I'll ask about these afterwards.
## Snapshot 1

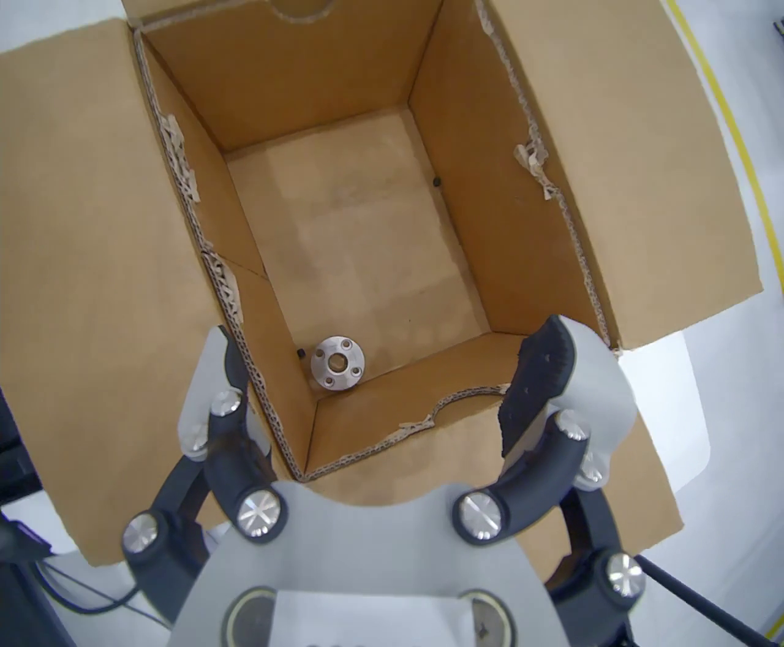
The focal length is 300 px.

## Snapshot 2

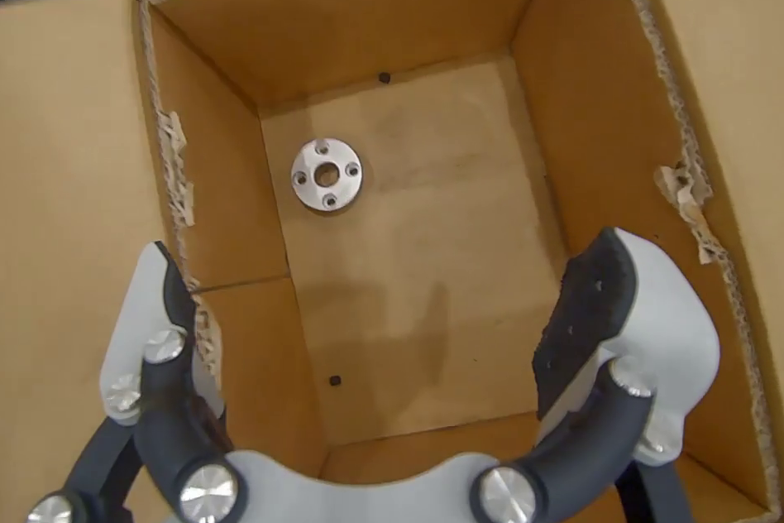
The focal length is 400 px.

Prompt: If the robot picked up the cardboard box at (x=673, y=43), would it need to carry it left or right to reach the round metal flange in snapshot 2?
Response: Left.

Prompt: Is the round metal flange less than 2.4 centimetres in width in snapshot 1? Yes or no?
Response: No.

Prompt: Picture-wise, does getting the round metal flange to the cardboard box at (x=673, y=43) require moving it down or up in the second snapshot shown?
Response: Up.

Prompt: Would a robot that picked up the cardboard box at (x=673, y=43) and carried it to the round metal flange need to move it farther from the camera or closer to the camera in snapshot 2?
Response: Farther.

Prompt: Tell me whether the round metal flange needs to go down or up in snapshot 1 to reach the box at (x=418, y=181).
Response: Up.

